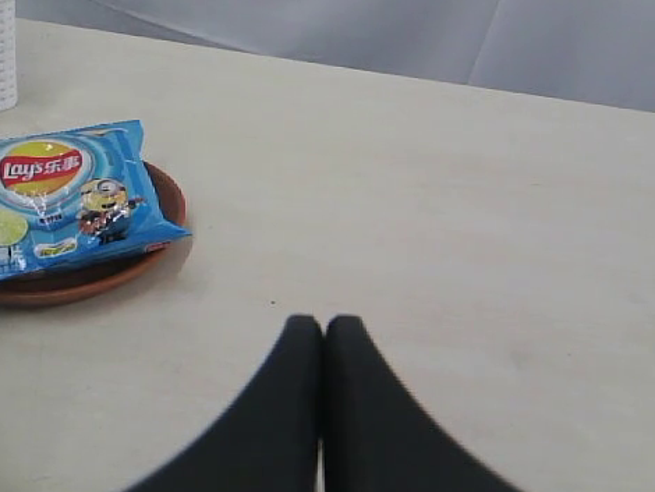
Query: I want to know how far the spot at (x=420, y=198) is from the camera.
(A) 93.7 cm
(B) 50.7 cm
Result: B
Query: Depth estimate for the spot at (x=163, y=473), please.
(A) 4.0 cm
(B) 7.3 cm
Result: B
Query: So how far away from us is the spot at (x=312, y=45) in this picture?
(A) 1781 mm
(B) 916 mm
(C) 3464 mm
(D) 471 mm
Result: B
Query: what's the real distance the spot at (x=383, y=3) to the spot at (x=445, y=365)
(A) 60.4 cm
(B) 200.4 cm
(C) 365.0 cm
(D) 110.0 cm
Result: A
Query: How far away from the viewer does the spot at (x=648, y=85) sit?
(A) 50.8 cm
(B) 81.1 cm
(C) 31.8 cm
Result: B
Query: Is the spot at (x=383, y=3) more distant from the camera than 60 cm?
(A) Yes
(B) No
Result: A
